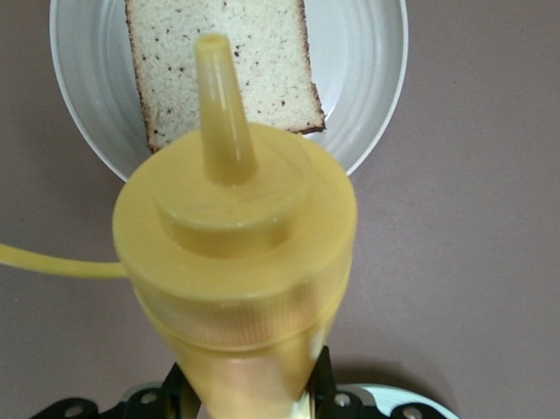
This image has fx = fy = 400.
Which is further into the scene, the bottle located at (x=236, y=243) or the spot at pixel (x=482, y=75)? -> The spot at pixel (x=482, y=75)
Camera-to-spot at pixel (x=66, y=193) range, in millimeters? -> 257mm
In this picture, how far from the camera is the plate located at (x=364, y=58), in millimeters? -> 242mm
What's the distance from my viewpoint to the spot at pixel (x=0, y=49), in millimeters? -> 245mm
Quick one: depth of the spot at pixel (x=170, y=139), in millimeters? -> 239mm
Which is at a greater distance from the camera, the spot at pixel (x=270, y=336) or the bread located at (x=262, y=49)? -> The bread located at (x=262, y=49)
